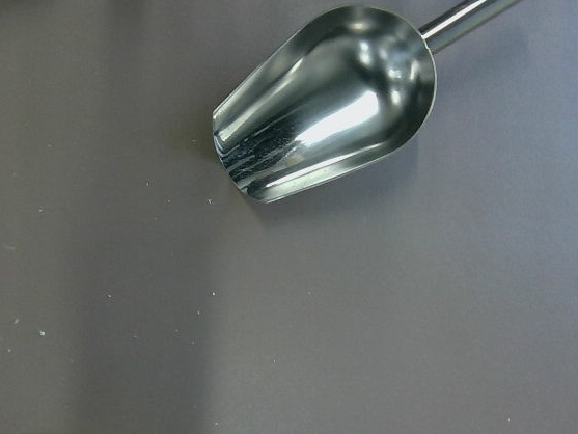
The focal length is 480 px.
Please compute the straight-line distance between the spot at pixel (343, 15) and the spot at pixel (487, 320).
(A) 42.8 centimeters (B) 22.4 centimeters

(B) 22.4 centimeters

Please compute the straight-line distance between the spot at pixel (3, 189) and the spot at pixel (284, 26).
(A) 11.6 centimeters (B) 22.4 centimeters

(B) 22.4 centimeters

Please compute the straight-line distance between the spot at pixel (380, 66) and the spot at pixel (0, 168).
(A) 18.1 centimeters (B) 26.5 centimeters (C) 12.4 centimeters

(B) 26.5 centimeters

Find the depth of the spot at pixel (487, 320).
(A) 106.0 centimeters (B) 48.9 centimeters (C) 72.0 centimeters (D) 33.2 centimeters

(D) 33.2 centimeters

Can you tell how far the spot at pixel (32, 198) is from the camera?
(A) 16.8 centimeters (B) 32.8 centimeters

(B) 32.8 centimeters

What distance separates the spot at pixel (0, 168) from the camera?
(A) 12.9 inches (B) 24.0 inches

(A) 12.9 inches

